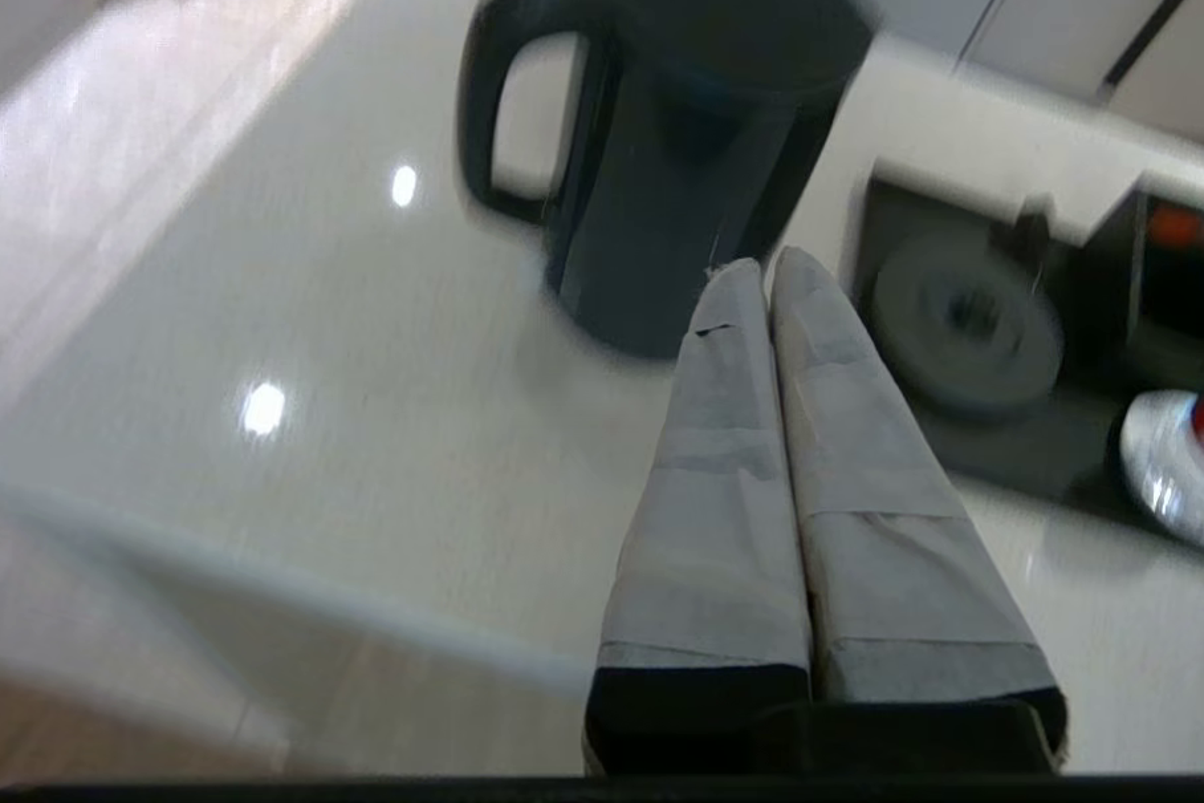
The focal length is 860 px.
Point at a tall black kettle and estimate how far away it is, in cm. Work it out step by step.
Position in the image: (724, 35)
Endpoints: (466, 40), (798, 194)
Apparent size = sqrt((798 - 466)**2 + (194 - 40)**2) = 366 px
Actual size ~ 17.6 cm
Distance = focal length * actual size / apparent size = 860 * 17.6 / 366 = 41.4 cm
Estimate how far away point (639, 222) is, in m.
0.45
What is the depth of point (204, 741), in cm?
113.7
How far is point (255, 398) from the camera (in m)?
0.48
